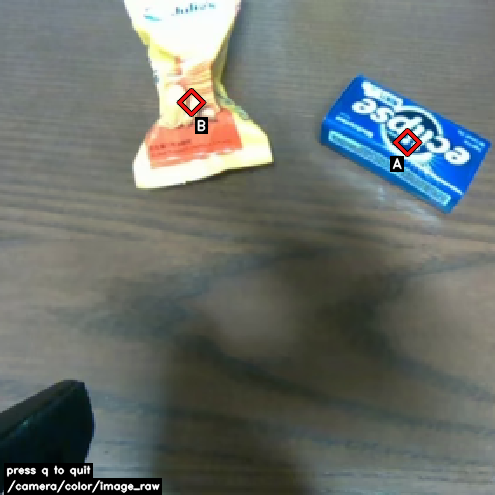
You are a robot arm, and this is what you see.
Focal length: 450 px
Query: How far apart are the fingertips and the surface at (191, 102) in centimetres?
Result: 16.1
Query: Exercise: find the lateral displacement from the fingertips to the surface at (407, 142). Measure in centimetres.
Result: right: 5.5
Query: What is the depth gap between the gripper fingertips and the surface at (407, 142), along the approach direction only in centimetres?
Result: 14.4
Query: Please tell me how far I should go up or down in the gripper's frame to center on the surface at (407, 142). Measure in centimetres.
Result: up: 2.4
